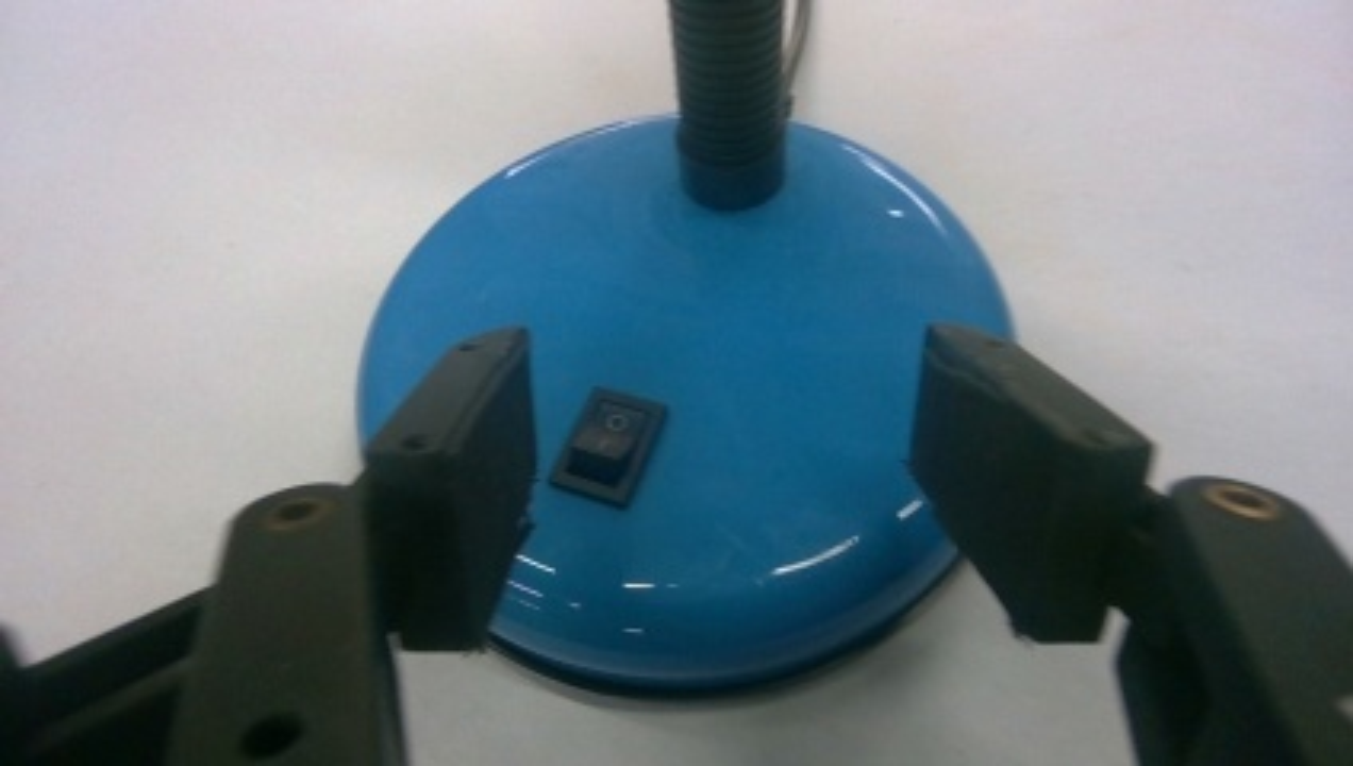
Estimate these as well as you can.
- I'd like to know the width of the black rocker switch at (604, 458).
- 0.5 inches
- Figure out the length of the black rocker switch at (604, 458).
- 0.8 inches
